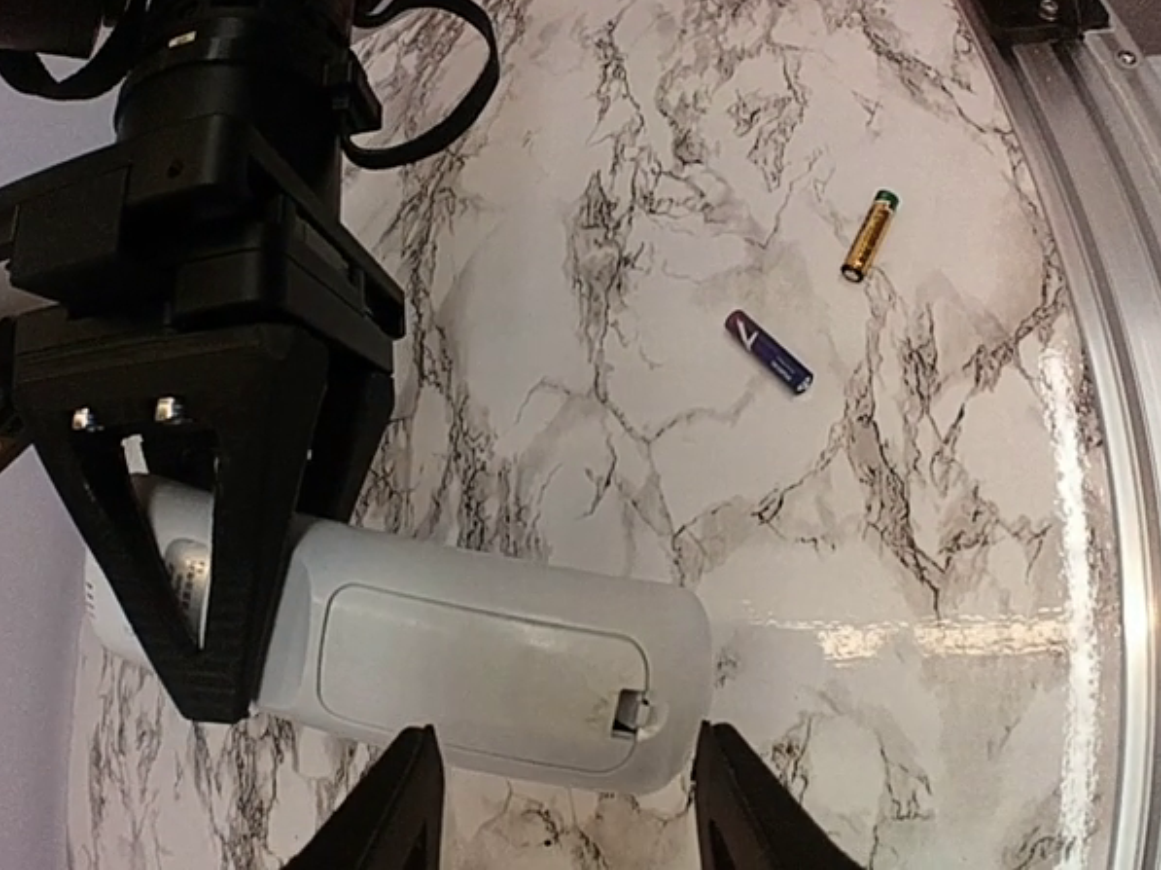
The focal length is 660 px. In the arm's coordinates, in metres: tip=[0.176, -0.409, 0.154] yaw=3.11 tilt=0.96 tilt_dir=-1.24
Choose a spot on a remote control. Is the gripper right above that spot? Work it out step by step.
Remote control: at (491, 666)
Spot straight below the gripper: (622, 749)
Gap right in the image ≈ -0.019 m
Gap up in the image ≈ 0.016 m
Image right, in the arm's axes = (cos(yaw), sin(yaw)) = (cos(3.11), sin(3.11)) = (-1.000, 0.032)
Image up, in the arm's axes = (-sin(yaw), cos(yaw)) = (-0.032, -1.000)
Move = gap right × image right + gap up × image up = -0.019 × (-1.000, 0.032) + 0.016 × (-0.032, -1.000) = (0.018, -0.017) m
Goal = tip + move = (0.176, -0.409) + (0.018, -0.017) = (0.194, -0.426) m
Distance to move = √(0.018² + (-0.017)²) = 0.025 m
Lined up (within 0.02 m)? 0.025 ≥ 0.02, so no
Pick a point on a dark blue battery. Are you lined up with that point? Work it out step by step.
Dark blue battery: at (769, 355)
Spot straight below the gripper: (622, 749)
Gap right in the image ≈ 0.023 m
Gap up in the image ≈ 0.134 m
Image right, in the arm's axes = (cos(yaw), sin(yaw)) = (cos(3.11), sin(3.11)) = (-1.000, 0.032)
Image up, in the arm's axes = (-sin(yaw), cos(yaw)) = (-0.032, -1.000)
Move = gap right × image right + gap up × image up = 0.023 × (-1.000, 0.032) + 0.134 × (-0.032, -1.000) = (-0.027, -0.133) m
Goal = tip + move = (0.176, -0.409) + (-0.027, -0.133) = (0.149, -0.542) m
Distance to move = √((-0.027)² + (-0.133)²) = 0.136 m
Lined up (within 0.02 m)? 0.136 ≥ 0.02, so no
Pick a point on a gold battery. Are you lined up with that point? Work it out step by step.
Gold battery: at (874, 232)
Spot straight below the gripper: (622, 749)
Gap right in the image ≈ 0.077 m
Gap up in the image ≈ 0.177 m
Image right, in the arm's axes = (cos(yaw), sin(yaw)) = (cos(3.11), sin(3.11)) = (-1.000, 0.032)
Image up, in the arm's axes = (-sin(yaw), cos(yaw)) = (-0.032, -1.000)
Move = gap right × image right + gap up × image up = 0.077 × (-1.000, 0.032) + 0.177 × (-0.032, -1.000) = (-0.083, -0.175) m
Goal = tip + move = (0.176, -0.409) + (-0.083, -0.175) = (0.093, -0.584) m
Distance to move = √((-0.083)² + (-0.175)²) = 0.194 m
Lined up (within 0.02 m)? 0.194 ≥ 0.02, so no
